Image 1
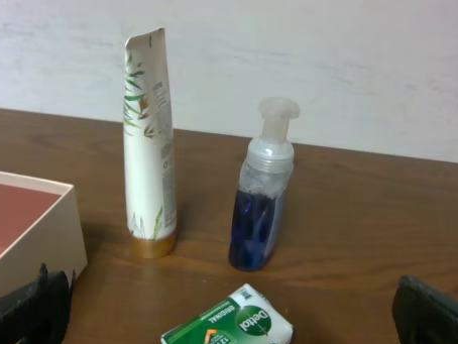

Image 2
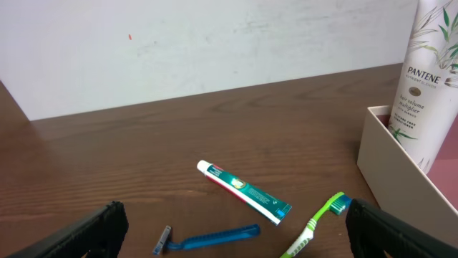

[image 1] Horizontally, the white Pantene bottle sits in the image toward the left.
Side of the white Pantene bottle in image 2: right.
